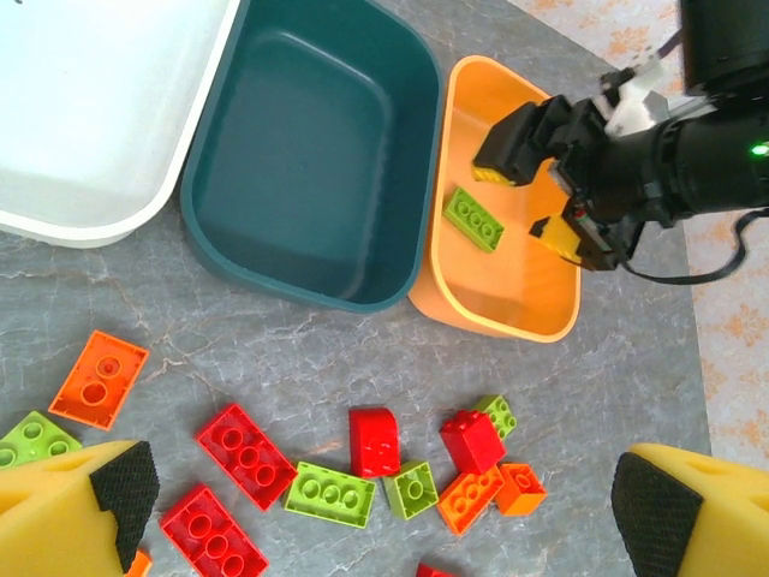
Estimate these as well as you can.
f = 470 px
Q: Which way, left or right in the camera view, would the lime square brick located at <412, 493> need to slide to close the horizontal gap with the smooth orange brick located at <94, 391>?
A: left
Q: If the white tub located at <105, 78> were shoved to the left across the picture, would it head toward the edge or the middle?
A: the edge
Q: In a pixel editor, which arrow, right or left, would you hold to drag a marker placed on the smooth orange brick located at <94, 391> over to the lime square brick located at <412, 493>?
A: right
Q: In the picture, is moving to the white tub located at <105, 78> from the centre a move towards or away from the right edge?
A: away from
Q: If this image were a map with north pointing up, which of the lime square brick located at <412, 493> or the smooth orange brick located at <94, 391> would lie further north?
A: the smooth orange brick
